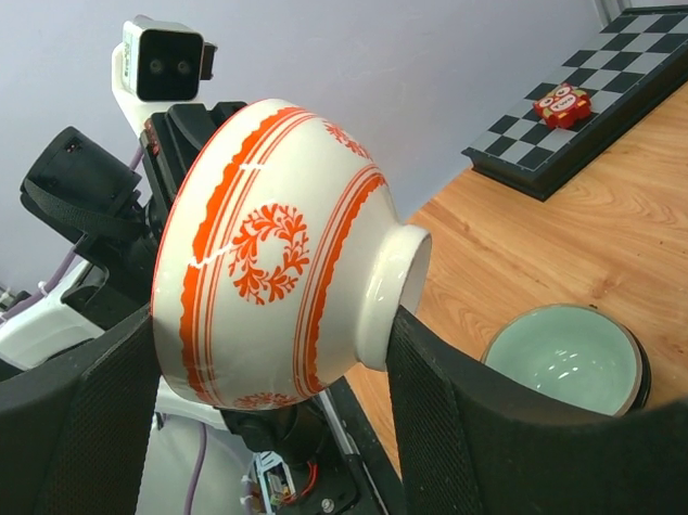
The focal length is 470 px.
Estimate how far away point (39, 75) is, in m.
0.60
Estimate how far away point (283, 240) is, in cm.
12.1
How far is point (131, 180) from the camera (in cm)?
31.8
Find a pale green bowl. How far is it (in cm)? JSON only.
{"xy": [560, 349], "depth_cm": 40.6}
